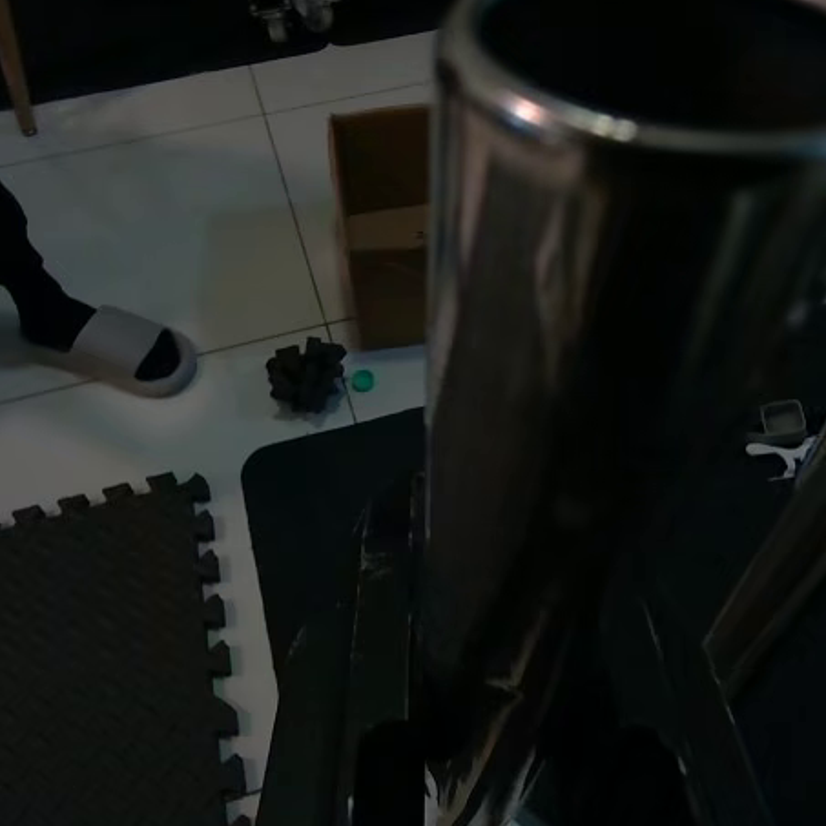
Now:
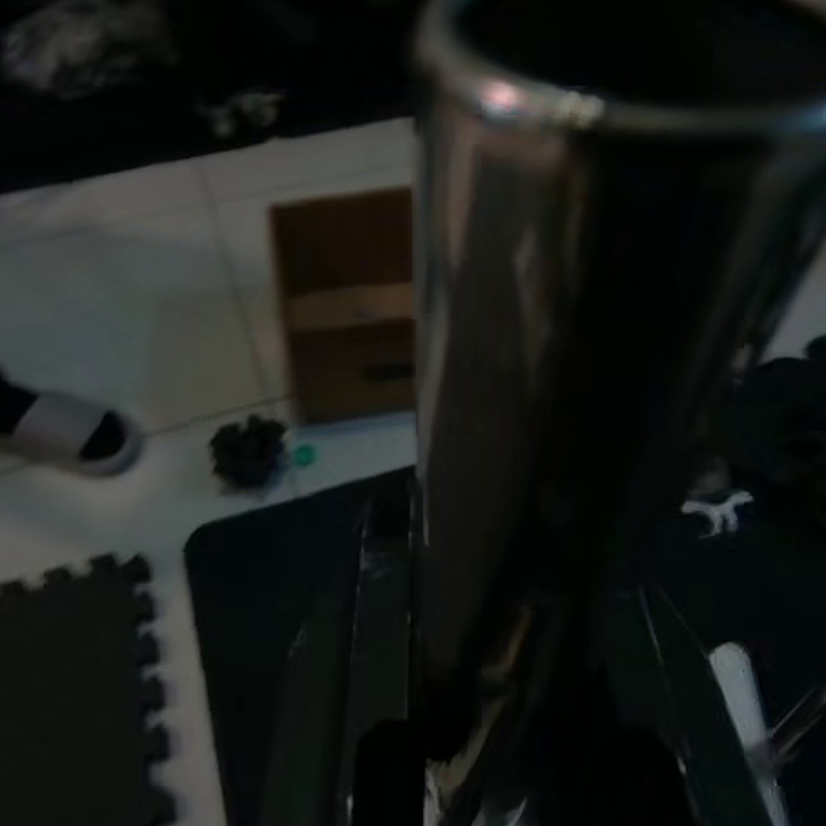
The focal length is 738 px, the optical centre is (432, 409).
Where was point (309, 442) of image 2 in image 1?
[368, 366]
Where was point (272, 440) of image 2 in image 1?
[331, 364]
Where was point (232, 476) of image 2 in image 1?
[289, 400]
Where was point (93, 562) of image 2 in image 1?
[153, 481]
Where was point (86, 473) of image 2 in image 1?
[143, 392]
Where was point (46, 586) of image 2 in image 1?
[107, 503]
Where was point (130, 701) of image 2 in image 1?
[192, 618]
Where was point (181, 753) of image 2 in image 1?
[242, 670]
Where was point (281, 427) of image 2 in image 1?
[341, 351]
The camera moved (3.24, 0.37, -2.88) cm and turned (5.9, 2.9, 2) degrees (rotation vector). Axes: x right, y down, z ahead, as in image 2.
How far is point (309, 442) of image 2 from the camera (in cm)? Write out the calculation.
Same point in image 1: (368, 366)
Lens distortion: small
With the camera's turn undone = (368, 366) rotated by (-5.9, -2.9, -2) degrees = (330, 445)
Parallax in x = 330 - 309 = 21 px
Pixels from centre = 330 - 432 = -102 px
Depth = (focal length * move right - pixels from centre * move ahead) / parallax = (738 * 3.24 - (-102) * (-2.88)) / 21 = (2391.12 - 293.76) / 21 = 2097.36 / 21 = 99.9 cm
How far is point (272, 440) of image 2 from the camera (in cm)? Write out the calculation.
Same point in image 1: (331, 364)
Lens distortion: small
With the camera's turn undone = (331, 364) rotated by (-5.9, -2.9, -2) degrees = (293, 444)
Parallax in x = 293 - 272 = 21 px
Pixels from centre = 293 - 432 = -139 px
Depth = (focal length * move right - pixels from centre * move ahead) / parallax = (738 * 3.24 - (-139) * (-2.88)) / 21 = (2391.12 - 400.32) / 21 = 1990.8 / 21 = 94.8 cm
